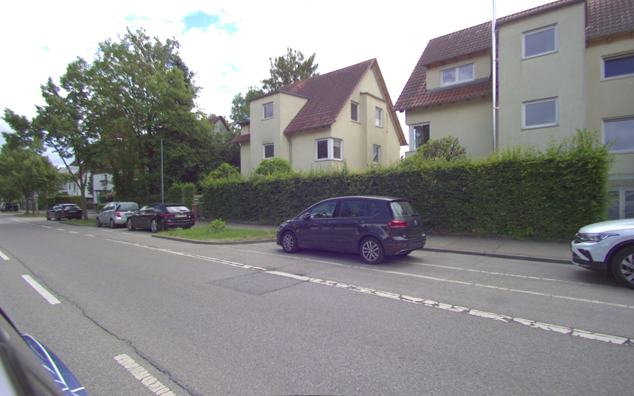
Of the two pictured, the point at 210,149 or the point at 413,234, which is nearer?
the point at 413,234

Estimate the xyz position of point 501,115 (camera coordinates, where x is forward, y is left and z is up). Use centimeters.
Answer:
(1387, -798, 333)

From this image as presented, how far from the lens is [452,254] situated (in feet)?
28.4

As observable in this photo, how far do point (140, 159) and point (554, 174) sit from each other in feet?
96.0

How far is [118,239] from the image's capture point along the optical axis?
13677mm

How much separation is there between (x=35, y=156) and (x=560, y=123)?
168ft

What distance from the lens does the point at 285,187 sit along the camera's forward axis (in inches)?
656

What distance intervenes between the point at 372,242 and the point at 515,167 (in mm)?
5797

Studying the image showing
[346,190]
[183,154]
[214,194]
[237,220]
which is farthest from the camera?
[183,154]

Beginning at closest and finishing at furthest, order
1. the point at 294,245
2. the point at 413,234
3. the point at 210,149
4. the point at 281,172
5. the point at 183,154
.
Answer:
1. the point at 413,234
2. the point at 294,245
3. the point at 281,172
4. the point at 183,154
5. the point at 210,149

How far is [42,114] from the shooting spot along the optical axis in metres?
22.4

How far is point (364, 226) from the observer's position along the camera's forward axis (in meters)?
7.66

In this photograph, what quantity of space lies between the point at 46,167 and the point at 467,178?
48.7 meters

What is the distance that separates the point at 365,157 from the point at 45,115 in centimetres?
2220

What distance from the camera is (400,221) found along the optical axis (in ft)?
24.0

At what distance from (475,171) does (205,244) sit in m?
9.50

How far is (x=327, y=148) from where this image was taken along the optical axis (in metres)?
21.1

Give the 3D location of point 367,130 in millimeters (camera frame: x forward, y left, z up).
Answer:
(23412, -3955, 4554)

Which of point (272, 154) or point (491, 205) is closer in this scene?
point (491, 205)

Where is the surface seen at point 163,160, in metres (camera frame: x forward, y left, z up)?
(26.35, 11.88, 2.82)

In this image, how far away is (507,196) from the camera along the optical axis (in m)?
10.2

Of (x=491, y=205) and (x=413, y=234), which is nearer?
(x=413, y=234)

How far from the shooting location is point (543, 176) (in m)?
9.77
